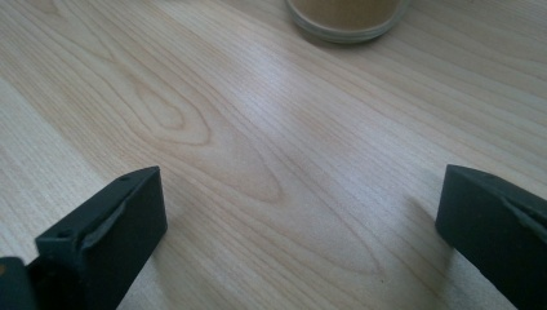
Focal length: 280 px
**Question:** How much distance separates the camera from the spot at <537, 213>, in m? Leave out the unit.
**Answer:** 0.060

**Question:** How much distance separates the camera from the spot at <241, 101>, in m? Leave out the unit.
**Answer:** 0.153

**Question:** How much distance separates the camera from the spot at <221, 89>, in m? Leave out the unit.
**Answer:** 0.157

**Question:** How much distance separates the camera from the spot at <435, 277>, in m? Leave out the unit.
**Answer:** 0.112

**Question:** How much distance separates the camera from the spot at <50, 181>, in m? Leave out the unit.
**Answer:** 0.132

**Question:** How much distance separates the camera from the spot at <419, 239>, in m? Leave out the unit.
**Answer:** 0.119

